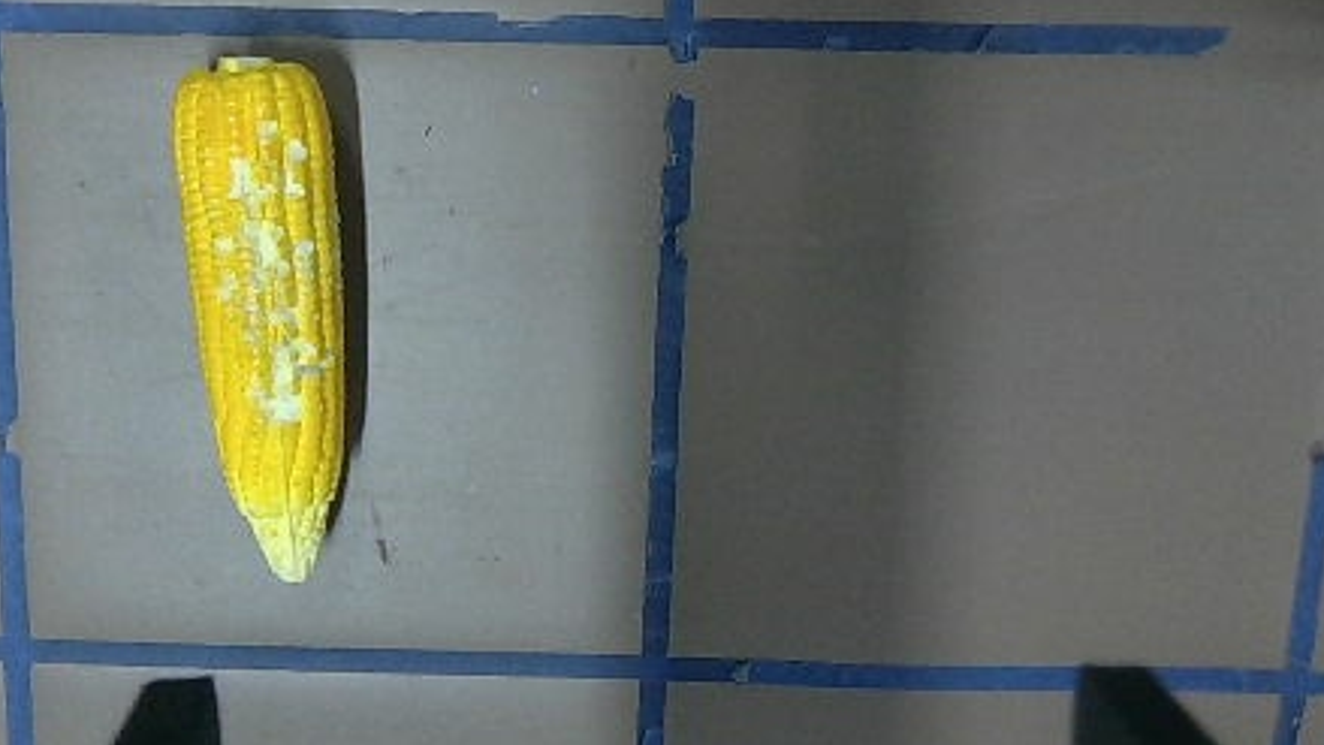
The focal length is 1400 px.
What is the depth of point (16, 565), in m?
0.518
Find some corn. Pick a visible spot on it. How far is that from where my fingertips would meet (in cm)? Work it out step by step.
Where the fingertips would meet: pixel (635, 706), depth ~ 16.0 cm
Corn: pixel (248, 125), depth ~ 43.8 cm
Forward = object depth - fingertip depth = 43.8 - 16.0 = 27.8 cm
Right of the fingertips ~ -9.9 cm
Down from the fingertips ~ -8.2 cm
Total distance = sqrt(forward**2 + right**2 + down**2) = sqrt(27.8**2 + (-9.9)**2 + (-8.2)**2) = 30.6 cm
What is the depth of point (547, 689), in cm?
52.6
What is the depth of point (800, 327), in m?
0.496
